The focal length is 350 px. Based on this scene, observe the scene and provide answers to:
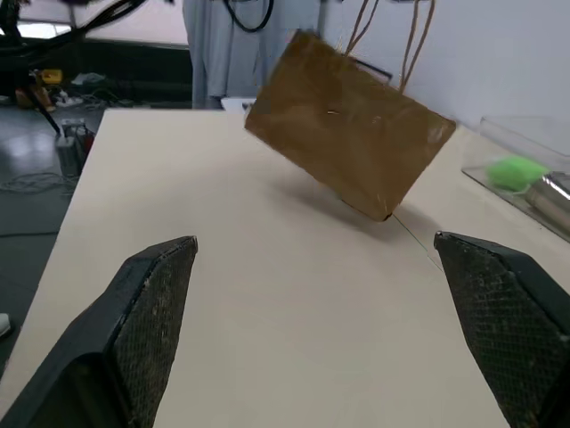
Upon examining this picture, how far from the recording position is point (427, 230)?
1.366ft

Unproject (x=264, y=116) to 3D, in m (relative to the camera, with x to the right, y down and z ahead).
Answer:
(-0.019, -0.111, 0.402)

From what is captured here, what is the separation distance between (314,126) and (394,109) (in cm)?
8.4

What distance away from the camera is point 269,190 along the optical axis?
45.0 centimetres

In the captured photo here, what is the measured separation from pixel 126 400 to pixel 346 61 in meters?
0.376

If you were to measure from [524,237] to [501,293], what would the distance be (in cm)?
44.2

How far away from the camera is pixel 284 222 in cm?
39.7

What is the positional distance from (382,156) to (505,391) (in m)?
0.321

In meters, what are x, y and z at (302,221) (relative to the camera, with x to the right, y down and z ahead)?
(0.024, 0.009, 0.403)

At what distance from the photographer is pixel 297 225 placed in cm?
39.7

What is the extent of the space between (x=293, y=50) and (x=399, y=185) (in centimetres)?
18.8

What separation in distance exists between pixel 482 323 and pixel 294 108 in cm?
34.5

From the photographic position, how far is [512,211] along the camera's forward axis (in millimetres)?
483

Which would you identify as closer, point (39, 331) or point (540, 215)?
point (39, 331)

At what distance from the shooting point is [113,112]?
24.77 inches

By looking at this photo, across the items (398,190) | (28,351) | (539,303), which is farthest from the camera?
(398,190)

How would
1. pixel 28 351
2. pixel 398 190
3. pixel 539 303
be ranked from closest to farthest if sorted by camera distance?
pixel 539 303 < pixel 28 351 < pixel 398 190

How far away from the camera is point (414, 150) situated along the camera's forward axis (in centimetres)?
36.0

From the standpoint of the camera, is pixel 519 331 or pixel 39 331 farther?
pixel 39 331

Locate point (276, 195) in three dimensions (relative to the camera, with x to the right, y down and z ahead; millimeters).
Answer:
(-6, -22, 442)

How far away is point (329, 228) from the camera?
15.64 inches

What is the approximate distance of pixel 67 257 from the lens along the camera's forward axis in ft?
1.023
